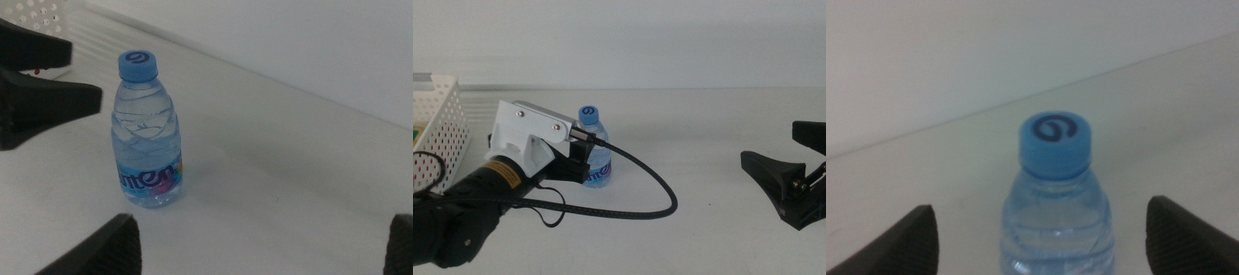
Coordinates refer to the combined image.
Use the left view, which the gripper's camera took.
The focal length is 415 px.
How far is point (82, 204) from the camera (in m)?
0.44
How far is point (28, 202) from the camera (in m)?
0.44
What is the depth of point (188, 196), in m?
0.45
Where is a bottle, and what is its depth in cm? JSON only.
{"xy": [147, 140], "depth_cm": 38.0}
